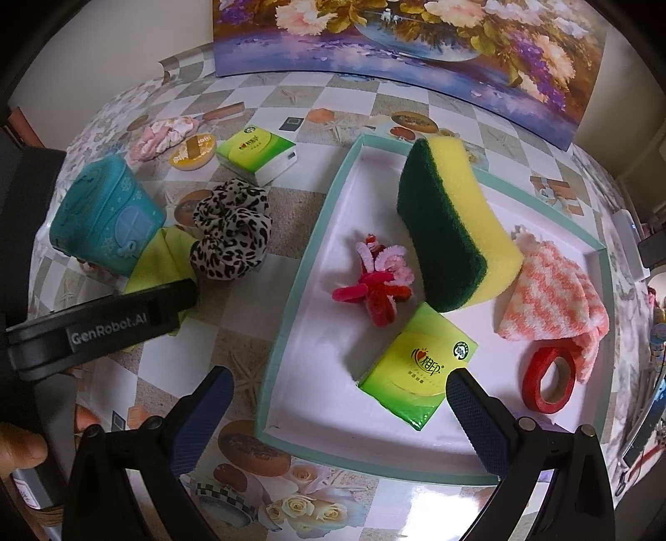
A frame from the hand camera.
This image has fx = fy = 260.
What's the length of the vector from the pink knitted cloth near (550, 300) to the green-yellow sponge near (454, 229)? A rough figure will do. 11cm
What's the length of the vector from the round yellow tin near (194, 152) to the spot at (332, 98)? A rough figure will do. 17cm
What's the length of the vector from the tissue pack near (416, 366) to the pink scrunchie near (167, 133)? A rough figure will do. 34cm
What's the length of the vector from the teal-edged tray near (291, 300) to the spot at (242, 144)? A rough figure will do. 16cm
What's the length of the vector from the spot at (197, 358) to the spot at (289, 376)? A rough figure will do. 7cm
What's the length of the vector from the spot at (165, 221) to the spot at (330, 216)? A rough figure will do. 16cm
